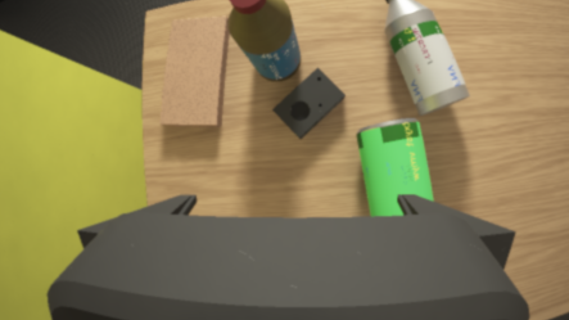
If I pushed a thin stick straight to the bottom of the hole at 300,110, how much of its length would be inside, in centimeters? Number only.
1.0
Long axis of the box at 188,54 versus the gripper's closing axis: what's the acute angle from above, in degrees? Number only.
88
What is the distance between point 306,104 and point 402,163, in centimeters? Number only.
14.1
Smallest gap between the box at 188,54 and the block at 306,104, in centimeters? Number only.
6.9
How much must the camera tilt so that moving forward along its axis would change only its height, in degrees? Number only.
8
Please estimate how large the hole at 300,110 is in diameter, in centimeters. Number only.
2.4
